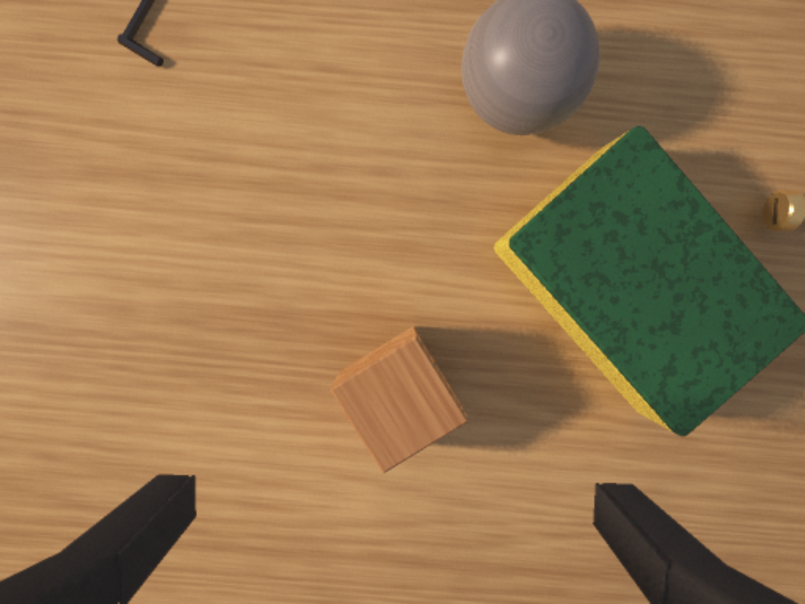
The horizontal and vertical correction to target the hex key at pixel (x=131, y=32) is 12.5cm left and 16.0cm up.
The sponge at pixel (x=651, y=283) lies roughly 15.1cm from the fingertips.
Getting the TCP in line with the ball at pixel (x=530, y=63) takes 5.0cm right and 12.8cm up.
